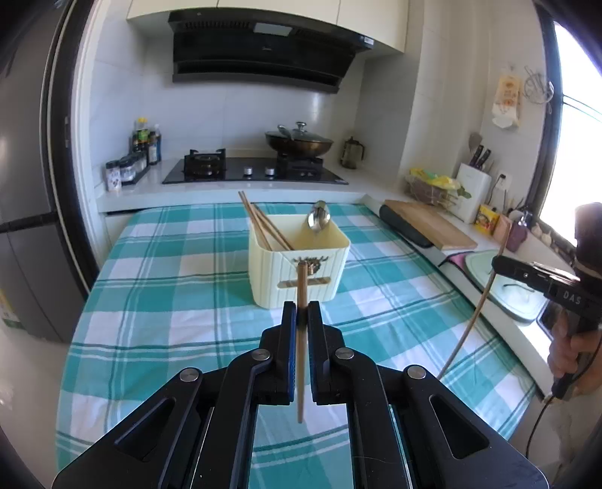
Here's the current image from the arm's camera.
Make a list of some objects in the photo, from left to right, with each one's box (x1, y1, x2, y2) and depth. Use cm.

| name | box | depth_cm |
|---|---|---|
| spice jar | [105, 160, 122, 191] | 57.9 |
| spice jar | [119, 156, 136, 183] | 64.6 |
| spice jar | [131, 152, 147, 174] | 75.4 |
| black gas stove | [163, 149, 348, 185] | 84.2 |
| cream plastic basket | [249, 215, 350, 309] | 35.9 |
| metal spoon | [307, 200, 331, 234] | 45.6 |
| glass kettle | [340, 137, 365, 169] | 124.0 |
| wooden cutting board | [384, 200, 477, 251] | 69.8 |
| white knife block | [447, 163, 492, 224] | 75.1 |

